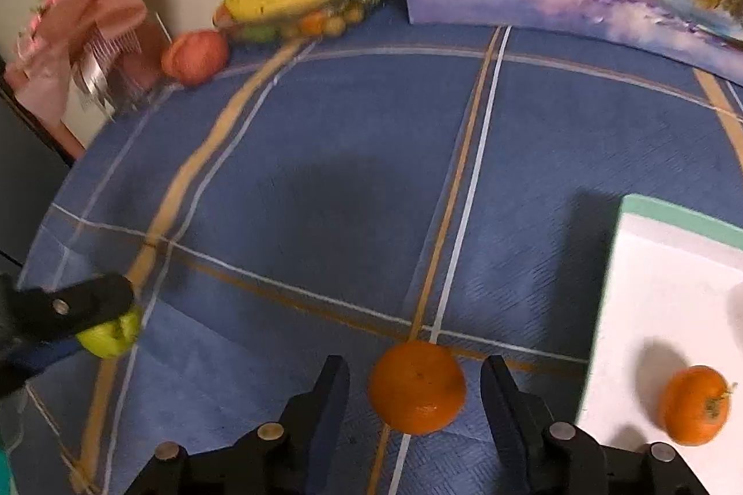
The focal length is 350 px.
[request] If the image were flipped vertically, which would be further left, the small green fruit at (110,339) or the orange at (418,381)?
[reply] The small green fruit.
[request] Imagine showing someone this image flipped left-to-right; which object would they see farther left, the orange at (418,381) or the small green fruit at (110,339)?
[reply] The orange.
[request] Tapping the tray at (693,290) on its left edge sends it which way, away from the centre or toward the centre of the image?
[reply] Away from the centre.
